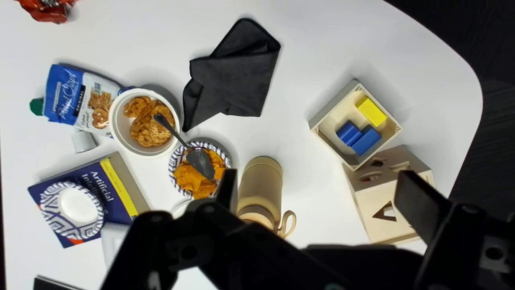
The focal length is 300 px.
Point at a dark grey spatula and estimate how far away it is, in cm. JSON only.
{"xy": [197, 157], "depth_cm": 66.8}
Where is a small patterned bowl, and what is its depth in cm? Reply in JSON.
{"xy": [178, 157], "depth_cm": 67.4}
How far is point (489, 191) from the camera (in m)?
1.583
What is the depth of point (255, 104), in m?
0.633
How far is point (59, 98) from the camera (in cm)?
63.7
